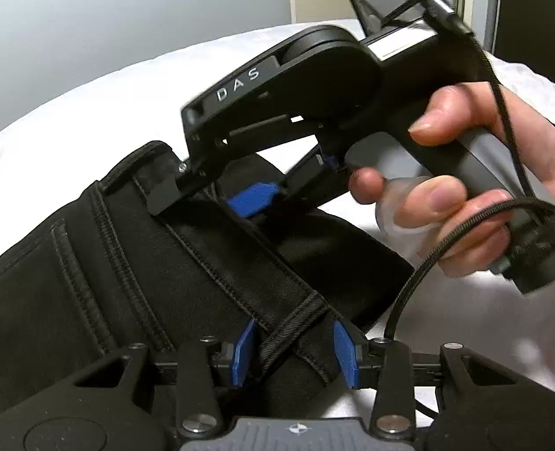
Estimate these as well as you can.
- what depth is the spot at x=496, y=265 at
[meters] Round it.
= 0.14
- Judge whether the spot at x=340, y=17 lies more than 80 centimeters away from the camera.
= yep
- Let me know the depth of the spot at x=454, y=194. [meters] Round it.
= 0.13
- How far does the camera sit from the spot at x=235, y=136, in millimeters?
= 155
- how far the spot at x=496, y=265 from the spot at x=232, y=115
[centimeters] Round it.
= 15
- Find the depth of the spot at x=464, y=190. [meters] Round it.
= 0.14
